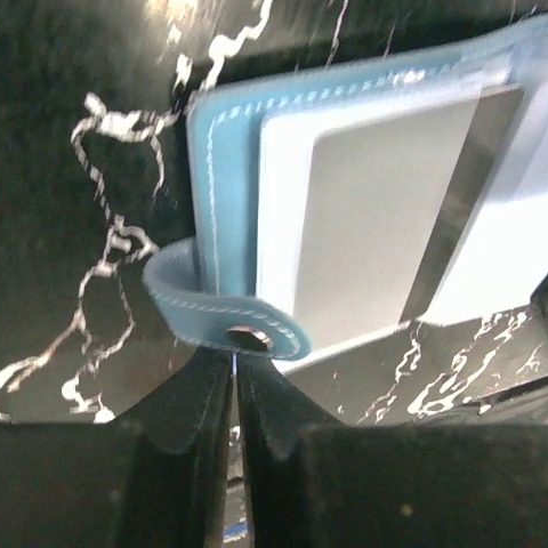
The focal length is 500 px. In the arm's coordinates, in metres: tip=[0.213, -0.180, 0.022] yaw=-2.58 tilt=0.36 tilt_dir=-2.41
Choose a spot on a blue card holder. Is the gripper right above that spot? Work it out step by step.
Blue card holder: pixel (532, 56)
Spot straight below the gripper: (225, 322)
Error right in the image ≈ 0.070 m
Error up in the image ≈ 0.077 m
Image right, in the arm's axes = (cos(yaw), sin(yaw)) = (cos(-2.58), sin(-2.58)) = (-0.846, -0.533)
Image up, in the arm's axes = (-sin(yaw), cos(yaw)) = (0.533, -0.846)
Move = error right × image right + error up × image up = 0.070 × (-0.846, -0.533) + 0.077 × (0.533, -0.846) = (-0.018, -0.102) m
Target = tip + move = (0.213, -0.180) + (-0.018, -0.102) = (0.195, -0.282) m
Distance to move = √((-0.018)² + (-0.102)²) = 0.104 m
Lined up (within 0.02 m)? 0.104 ≥ 0.02, so no
